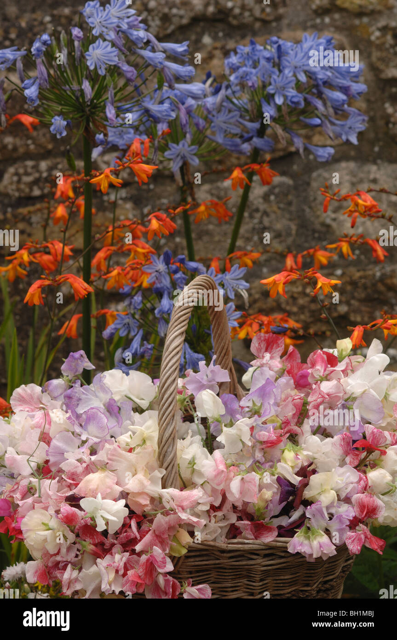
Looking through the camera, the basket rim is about 95 cm away.
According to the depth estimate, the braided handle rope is 96 cm from the camera.
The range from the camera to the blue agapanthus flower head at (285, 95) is 131 cm.
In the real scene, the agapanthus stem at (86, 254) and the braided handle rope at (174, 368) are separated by 39 cm, point to point.
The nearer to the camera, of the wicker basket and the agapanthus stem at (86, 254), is the wicker basket.
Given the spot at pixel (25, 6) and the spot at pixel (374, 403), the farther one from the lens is the spot at pixel (25, 6).
